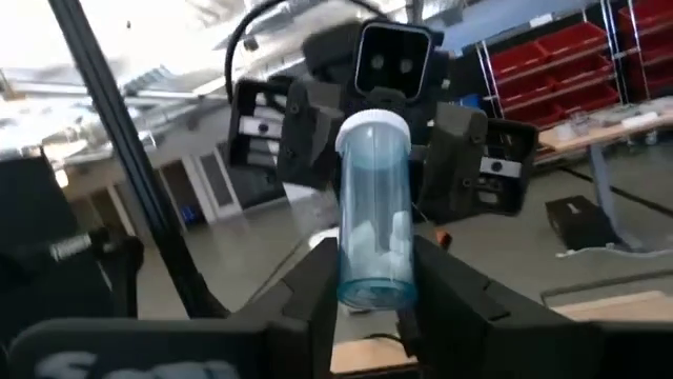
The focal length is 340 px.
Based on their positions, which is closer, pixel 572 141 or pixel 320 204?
pixel 572 141

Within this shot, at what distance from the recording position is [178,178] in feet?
15.66

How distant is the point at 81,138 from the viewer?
389.2 centimetres

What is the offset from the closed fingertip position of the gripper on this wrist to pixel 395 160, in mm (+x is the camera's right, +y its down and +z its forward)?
(8, -29, 1)

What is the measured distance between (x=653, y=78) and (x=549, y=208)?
2.24 metres

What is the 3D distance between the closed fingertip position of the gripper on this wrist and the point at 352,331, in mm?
2417

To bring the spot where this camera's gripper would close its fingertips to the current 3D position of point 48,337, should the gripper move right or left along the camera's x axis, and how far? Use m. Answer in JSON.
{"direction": "left", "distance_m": 0.040}

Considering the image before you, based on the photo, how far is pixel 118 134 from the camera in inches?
20.84

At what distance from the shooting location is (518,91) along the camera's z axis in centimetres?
386.9

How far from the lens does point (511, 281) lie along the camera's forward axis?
7.335 feet

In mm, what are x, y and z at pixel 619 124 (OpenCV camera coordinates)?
(1687, -398, 2004)

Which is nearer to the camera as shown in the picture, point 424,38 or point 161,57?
point 424,38

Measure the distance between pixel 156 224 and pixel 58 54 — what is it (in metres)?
3.19

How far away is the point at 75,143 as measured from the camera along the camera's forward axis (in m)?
3.88

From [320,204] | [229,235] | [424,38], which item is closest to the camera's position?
[424,38]

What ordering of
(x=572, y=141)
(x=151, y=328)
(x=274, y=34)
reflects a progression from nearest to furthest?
1. (x=151, y=328)
2. (x=572, y=141)
3. (x=274, y=34)

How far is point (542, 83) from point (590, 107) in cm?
57.6

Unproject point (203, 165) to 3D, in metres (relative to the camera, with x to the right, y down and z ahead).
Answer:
(-1.897, -0.359, 4.766)

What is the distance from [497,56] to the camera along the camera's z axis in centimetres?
386.8

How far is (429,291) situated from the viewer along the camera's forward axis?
0.08 meters

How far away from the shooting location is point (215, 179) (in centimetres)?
481.2

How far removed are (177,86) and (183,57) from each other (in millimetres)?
454

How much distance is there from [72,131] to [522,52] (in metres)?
5.19

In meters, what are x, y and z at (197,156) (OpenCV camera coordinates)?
(-1.963, -0.487, 4.708)

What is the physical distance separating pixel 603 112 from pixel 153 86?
14.790 ft

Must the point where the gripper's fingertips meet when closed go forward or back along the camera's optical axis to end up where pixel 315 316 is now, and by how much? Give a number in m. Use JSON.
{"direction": "back", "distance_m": 0.048}

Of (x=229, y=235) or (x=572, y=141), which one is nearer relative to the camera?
(x=572, y=141)
